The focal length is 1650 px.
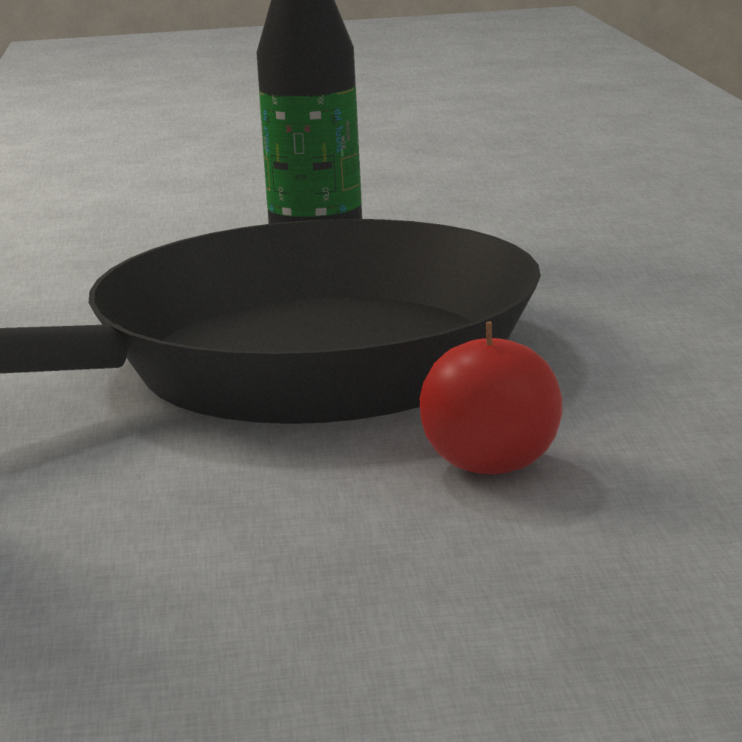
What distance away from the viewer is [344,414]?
802 millimetres

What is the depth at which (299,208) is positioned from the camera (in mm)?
1017

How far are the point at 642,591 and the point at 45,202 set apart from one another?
74.7 centimetres

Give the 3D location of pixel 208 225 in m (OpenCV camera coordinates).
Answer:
(-0.115, -0.103, 1.164)

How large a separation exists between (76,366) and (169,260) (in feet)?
0.520

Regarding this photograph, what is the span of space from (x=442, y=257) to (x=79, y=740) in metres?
0.473

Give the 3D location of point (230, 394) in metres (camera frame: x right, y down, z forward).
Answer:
(-0.068, 0.011, 0.797)

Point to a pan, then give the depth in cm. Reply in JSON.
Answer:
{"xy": [291, 311], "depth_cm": 95.9}

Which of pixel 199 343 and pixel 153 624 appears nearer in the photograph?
pixel 153 624

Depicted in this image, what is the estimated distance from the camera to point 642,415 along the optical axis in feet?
2.603

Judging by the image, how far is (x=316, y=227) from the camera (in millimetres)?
987

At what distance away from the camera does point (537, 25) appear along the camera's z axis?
1.961 metres

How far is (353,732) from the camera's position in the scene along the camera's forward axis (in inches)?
21.46

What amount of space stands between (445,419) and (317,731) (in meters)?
0.199

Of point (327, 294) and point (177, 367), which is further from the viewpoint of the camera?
point (327, 294)

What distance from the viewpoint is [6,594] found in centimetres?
64.9

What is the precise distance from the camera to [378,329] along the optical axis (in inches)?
36.27
